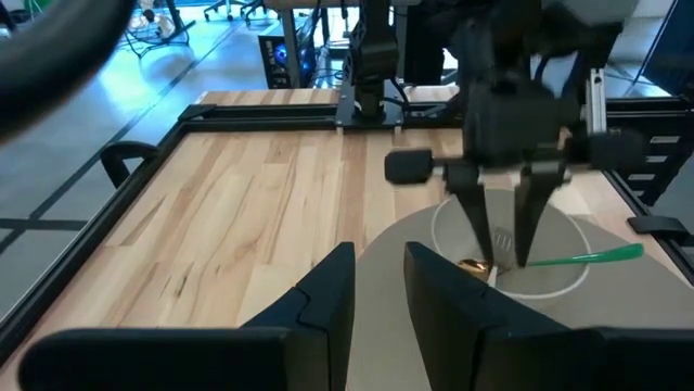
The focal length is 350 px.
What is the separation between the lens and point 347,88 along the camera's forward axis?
0.727 m

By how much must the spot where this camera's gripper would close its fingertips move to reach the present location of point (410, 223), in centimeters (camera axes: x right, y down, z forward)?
(7.3, 1.4, 36.7)

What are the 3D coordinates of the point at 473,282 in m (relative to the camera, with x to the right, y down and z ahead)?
(0.027, 0.018, 0.077)

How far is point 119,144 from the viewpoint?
1.955ft

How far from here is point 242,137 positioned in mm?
678

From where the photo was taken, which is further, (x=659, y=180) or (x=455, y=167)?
(x=659, y=180)

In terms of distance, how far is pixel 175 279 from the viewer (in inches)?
16.87

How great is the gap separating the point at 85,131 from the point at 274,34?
1.614 metres

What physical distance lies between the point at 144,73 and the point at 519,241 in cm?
398.1

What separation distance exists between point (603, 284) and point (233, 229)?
0.459 metres

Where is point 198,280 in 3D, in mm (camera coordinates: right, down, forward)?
(-183, 99, 425)

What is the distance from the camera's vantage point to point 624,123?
624 mm

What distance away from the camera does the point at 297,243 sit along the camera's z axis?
18.21 inches

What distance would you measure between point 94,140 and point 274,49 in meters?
1.453

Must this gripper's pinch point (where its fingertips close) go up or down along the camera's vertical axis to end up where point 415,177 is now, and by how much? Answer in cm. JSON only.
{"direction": "up", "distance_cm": 3.7}

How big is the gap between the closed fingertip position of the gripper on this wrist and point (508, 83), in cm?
20.4

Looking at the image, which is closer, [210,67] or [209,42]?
[210,67]

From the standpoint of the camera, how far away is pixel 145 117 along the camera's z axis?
2.694m

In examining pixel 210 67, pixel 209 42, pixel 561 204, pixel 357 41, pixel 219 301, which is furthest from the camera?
pixel 209 42

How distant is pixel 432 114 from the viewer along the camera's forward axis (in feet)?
2.158

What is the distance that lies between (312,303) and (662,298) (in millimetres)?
464

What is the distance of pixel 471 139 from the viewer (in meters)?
0.273

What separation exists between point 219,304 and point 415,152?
27.8 cm

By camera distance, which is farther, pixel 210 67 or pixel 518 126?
pixel 210 67

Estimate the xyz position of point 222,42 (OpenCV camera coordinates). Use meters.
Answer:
(-1.442, -1.778, 3.981)

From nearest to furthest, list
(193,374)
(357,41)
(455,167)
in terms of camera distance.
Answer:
1. (193,374)
2. (455,167)
3. (357,41)

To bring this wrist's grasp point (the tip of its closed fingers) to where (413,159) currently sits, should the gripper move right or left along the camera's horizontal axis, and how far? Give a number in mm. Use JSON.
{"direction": "right", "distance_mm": 44}
